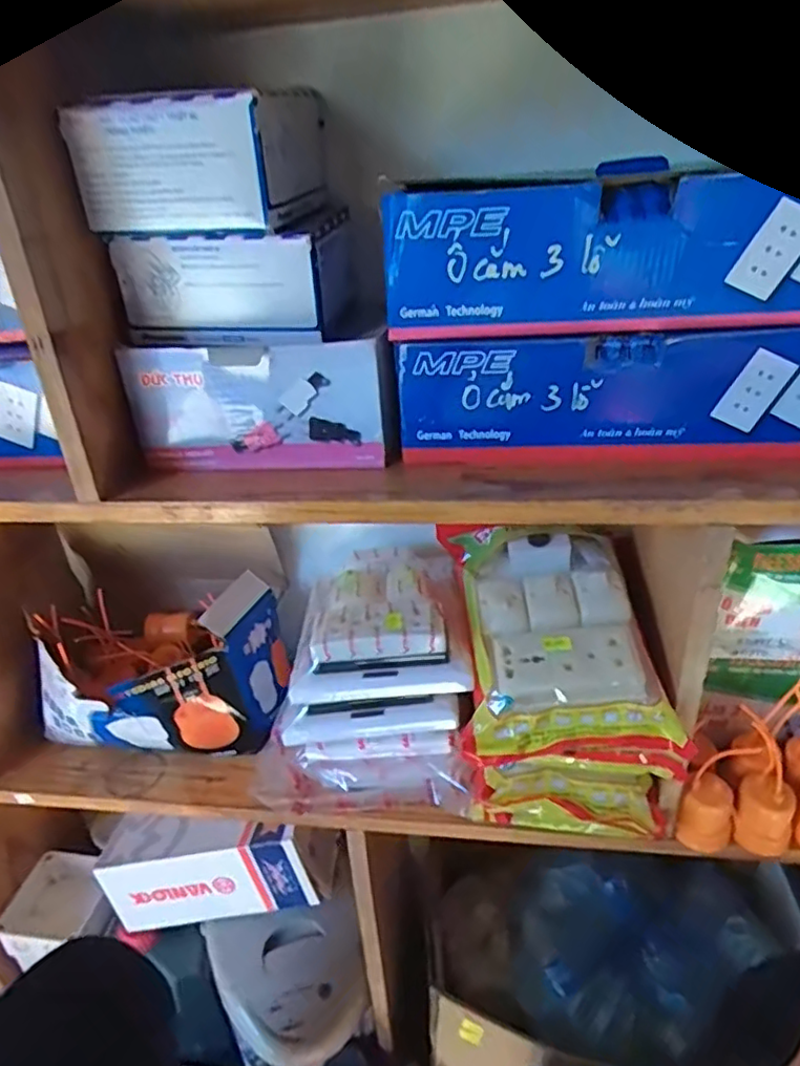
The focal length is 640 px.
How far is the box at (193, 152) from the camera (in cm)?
43.7
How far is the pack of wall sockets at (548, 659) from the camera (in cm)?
50.7
